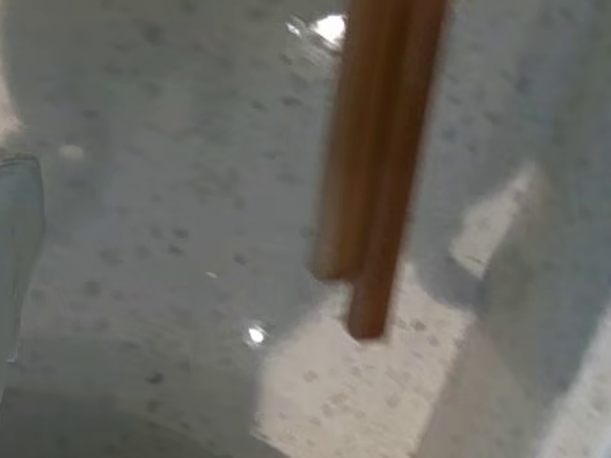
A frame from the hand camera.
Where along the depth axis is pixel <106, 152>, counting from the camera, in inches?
7.0 inches
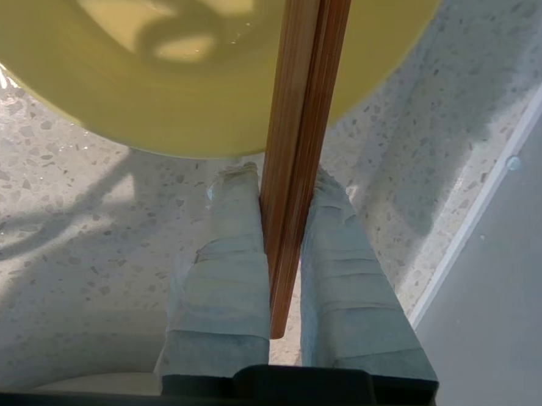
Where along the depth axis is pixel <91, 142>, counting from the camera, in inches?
5.7 inches
